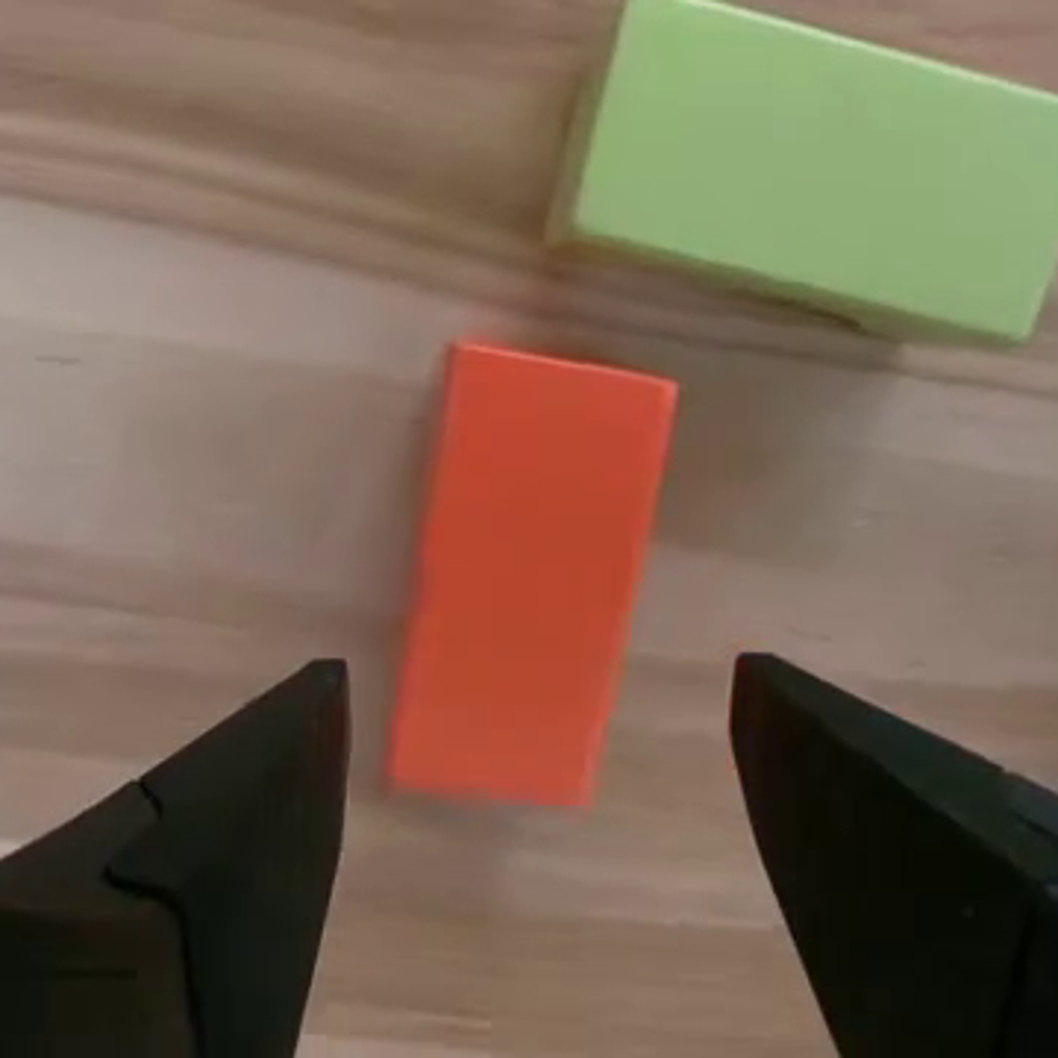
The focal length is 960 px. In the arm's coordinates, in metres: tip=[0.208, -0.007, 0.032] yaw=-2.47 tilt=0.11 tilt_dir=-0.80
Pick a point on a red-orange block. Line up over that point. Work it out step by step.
Red-orange block: pixel (556, 427)
Spot straight below the gripper: (541, 632)
Error right in the image ≈ 0.002 m
Error up in the image ≈ 0.028 m
Image right, in the arm's axes = (cos(yaw), sin(yaw)) = (cos(-2.47), sin(-2.47)) = (-0.783, -0.622)
Image up, in the arm's axes = (-sin(yaw), cos(yaw)) = (0.622, -0.783)
Move = error right × image right + error up × image up = 0.002 × (-0.783, -0.622) + 0.028 × (0.622, -0.783) = (0.016, -0.023) m
New position = tip + move = (0.208, -0.007) + (0.016, -0.023) = (0.224, -0.030) m
Distance to move = √(0.016² + (-0.023)²) = 0.028 m
Lined up before the move (within 0.02 m)? 0.028 ≥ 0.02, so no
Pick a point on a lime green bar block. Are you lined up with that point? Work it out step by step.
Lime green bar block: pixel (827, 166)
Spot straight below the gripper: (541, 632)
Error right in the image ≈ 0.032 m
Error up in the image ≈ 0.060 m
Image right, in the arm's axes = (cos(yaw), sin(yaw)) = (cos(-2.47), sin(-2.47)) = (-0.783, -0.622)
Image up, in the arm's axes = (-sin(yaw), cos(yaw)) = (0.622, -0.783)
Move = error right × image right + error up × image up = 0.032 × (-0.783, -0.622) + 0.060 × (0.622, -0.783) = (0.012, -0.067) m
New position = tip + move = (0.208, -0.007) + (0.012, -0.067) = (0.220, -0.074) m
Distance to move = √(0.012² + (-0.067)²) = 0.068 m
Lined up (within 0.02 m)? 0.068 ≥ 0.02, so no
